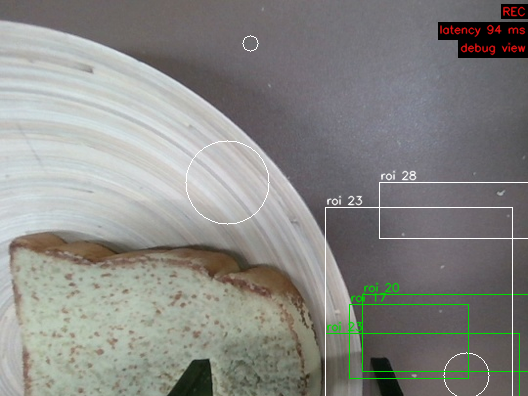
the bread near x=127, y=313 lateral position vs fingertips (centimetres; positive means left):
7.2
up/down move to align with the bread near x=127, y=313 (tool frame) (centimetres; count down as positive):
-2.5
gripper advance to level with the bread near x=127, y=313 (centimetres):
0.6
